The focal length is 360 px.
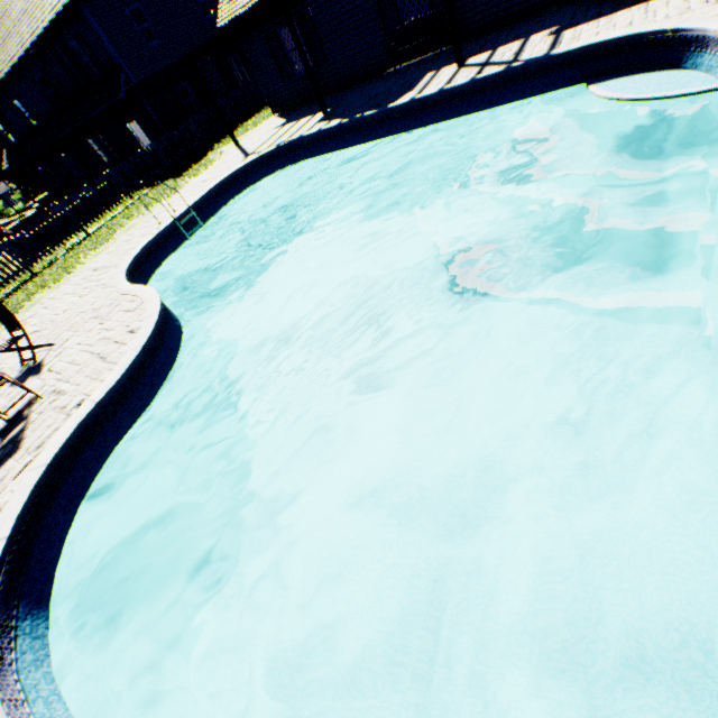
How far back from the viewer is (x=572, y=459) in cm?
472

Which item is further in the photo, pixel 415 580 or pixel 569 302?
pixel 569 302

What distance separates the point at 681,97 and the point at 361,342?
6.88 meters

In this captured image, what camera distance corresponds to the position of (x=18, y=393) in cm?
669

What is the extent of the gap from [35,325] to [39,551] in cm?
729

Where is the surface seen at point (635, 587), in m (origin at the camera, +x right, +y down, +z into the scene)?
(2.86, 2.36, 3.71)

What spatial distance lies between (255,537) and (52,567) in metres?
2.50

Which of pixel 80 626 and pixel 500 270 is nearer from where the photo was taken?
pixel 80 626

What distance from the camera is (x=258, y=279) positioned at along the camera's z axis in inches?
466

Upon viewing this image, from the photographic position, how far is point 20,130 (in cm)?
2638

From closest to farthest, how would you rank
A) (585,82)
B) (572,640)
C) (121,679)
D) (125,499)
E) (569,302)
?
1. (572,640)
2. (121,679)
3. (125,499)
4. (569,302)
5. (585,82)

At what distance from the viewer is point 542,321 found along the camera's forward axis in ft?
20.9

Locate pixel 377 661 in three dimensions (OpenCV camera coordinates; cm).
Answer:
(21, 346, 411)

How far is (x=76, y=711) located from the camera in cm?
323

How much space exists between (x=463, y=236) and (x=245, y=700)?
9118 mm

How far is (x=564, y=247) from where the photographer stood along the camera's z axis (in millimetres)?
6773

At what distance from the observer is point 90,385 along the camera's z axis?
19.0 ft

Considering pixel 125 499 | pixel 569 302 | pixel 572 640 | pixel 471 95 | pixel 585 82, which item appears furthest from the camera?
pixel 471 95

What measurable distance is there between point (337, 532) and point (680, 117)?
29.1 ft

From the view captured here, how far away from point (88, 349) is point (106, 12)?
21163 mm

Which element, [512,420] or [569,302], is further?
[569,302]

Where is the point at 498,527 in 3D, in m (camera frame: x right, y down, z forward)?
(1.76, 2.13, 4.53)

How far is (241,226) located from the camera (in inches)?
507
